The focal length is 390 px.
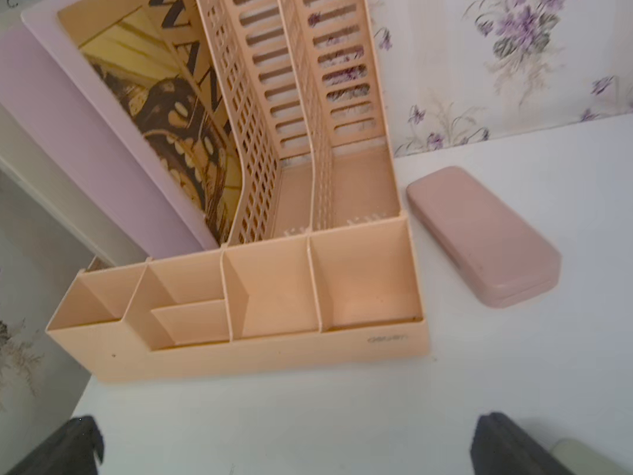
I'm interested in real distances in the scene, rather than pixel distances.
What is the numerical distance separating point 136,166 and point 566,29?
489mm

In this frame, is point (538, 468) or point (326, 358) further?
point (326, 358)

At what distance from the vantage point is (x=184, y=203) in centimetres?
33.9

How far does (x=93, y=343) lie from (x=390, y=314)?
0.862 ft

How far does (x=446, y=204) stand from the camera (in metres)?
0.411

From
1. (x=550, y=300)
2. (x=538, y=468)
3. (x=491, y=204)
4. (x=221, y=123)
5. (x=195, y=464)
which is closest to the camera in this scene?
(x=538, y=468)

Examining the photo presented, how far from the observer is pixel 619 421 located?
27.8 centimetres

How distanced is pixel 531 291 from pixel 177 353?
0.987 feet

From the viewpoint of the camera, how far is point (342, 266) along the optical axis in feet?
1.119

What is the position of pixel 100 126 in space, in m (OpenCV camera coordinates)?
(-0.164, -0.079, 0.283)

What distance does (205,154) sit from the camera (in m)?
0.393

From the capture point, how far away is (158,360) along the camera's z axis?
1.158 ft

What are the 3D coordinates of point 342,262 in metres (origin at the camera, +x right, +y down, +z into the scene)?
(0.020, 0.019, 0.338)

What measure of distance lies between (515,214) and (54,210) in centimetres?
41.4

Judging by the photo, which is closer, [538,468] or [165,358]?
[538,468]

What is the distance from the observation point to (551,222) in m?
0.401

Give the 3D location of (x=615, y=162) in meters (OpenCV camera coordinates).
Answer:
(0.312, -0.075, 0.434)

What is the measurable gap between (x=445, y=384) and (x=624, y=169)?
0.295m

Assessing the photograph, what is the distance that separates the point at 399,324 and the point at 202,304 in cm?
16.6

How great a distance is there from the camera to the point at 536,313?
1.118 ft

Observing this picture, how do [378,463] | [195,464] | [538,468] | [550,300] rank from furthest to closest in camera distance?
[550,300] → [195,464] → [378,463] → [538,468]

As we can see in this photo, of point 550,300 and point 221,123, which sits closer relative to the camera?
point 550,300

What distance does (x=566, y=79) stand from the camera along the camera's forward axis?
49.5cm
